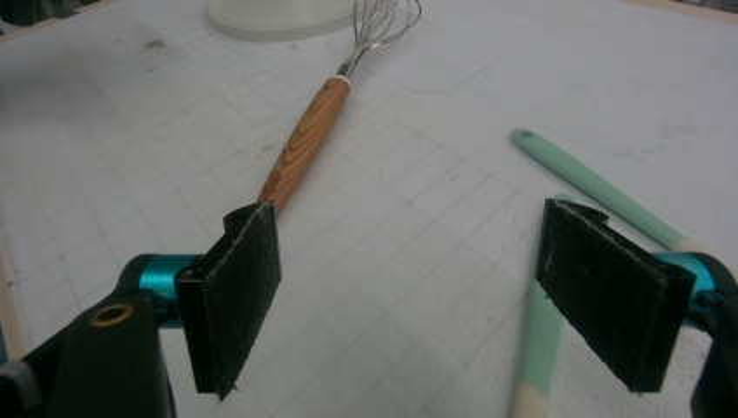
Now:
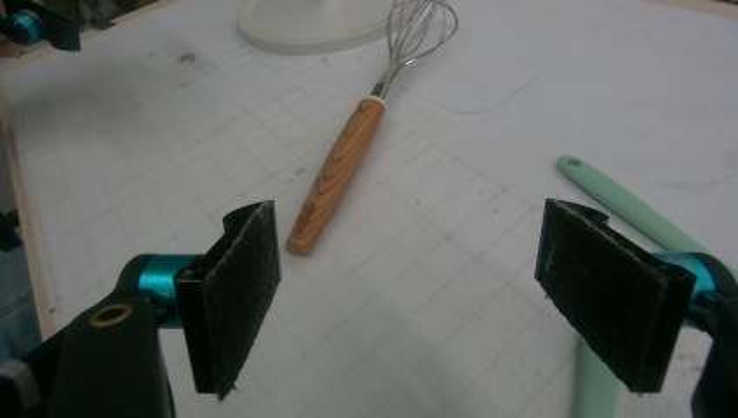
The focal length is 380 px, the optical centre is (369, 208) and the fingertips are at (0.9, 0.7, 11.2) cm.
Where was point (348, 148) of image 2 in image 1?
[313, 122]
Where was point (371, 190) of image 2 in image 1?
[336, 162]
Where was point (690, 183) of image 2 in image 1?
[631, 153]
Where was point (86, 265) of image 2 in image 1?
[46, 240]
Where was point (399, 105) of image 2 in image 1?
[364, 86]
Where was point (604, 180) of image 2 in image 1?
[554, 150]
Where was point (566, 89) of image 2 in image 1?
[521, 71]
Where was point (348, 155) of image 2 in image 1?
[314, 129]
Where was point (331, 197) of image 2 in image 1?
[296, 168]
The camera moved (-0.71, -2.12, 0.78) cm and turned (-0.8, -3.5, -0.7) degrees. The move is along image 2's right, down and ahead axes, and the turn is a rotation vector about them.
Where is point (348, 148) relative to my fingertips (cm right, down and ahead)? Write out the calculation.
In image 1: (313, 122)
Lens distortion: small
Corrected for the turn = (313, 122) rotated by (0.8, 3.5, 0.7) degrees = (337, 116)
Disparity in y = 116 - 148 = -32 px
Pixels from centre = 116 - 208 = -92 px
Depth = (focal length * move down - pixels from centre * move ahead) / disparity = (380 * (-2.12) - (-92) * 0.78) / (-32) = (-805.6 - (-71.76)) / (-32) = -733.84 / (-32) = 22.9 cm
Right of the camera = (x - centre x) * depth / focal length = (348 - 369) * 22.9 / 380 = -1.3 cm
Down from the camera = (y - centre y) * depth / focal length = (148 - 208) * 22.9 / 380 = -3.6 cm
From the fingertips = (right, down, depth) - fingertips = (-1.3, -3.6, 22.9) - (0.9, 0.7, 11.2) = (-2.2, -4.3, 11.7) cm
Would closing now pinch that exact spot? no
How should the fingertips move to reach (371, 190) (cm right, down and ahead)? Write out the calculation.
In image 1: (336, 162)
Lens distortion: small
Corrected for the turn = (336, 162) rotated by (0.8, 3.5, 0.7) degrees = (360, 157)
Disparity in y = 157 - 190 = -33 px
Pixels from centre = 157 - 208 = -51 px
Depth = (focal length * move down - pixels from centre * move ahead) / disparity = (380 * (-2.12) - (-51) * 0.78) / (-33) = (-805.6 - (-39.78)) / (-33) = -765.82 / (-33) = 23.2 cm
Right of the camera = (x - centre x) * depth / focal length = (371 - 369) * 23.2 / 380 = 0.1 cm
Down from the camera = (y - centre y) * depth / focal length = (190 - 208) * 23.2 / 380 = -1.1 cm
From the fingertips = (right, down, depth) - fingertips = (0.1, -1.1, 23.2) - (0.9, 0.7, 11.2) = (-0.8, -1.8, 12.0) cm
Would closing now pinch that exact spot? no
